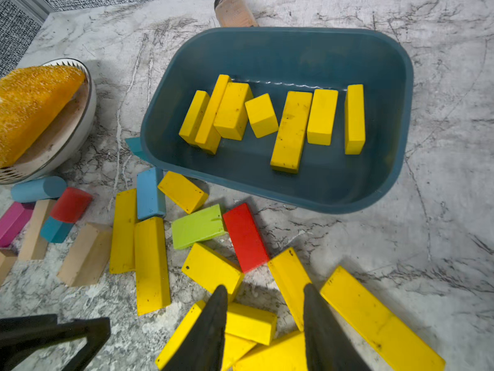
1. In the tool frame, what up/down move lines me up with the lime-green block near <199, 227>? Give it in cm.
down by 5.6 centimeters
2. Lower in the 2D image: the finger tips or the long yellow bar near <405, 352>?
the long yellow bar near <405, 352>
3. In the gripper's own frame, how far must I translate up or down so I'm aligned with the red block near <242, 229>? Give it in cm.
down by 5.1 centimeters
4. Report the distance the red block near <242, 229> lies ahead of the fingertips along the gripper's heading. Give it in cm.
10.8 centimeters
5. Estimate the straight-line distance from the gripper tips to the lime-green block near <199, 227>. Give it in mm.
150 millimeters
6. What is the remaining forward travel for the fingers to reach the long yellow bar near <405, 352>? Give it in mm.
24 millimeters
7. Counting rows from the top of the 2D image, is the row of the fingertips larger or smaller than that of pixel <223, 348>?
smaller
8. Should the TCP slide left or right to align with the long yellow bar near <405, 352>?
right
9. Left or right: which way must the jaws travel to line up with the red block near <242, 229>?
left
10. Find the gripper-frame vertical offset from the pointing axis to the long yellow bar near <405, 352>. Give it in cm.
down by 9.0 centimeters
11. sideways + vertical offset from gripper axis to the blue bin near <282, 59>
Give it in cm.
right by 1.8 centimeters, up by 9.7 centimeters
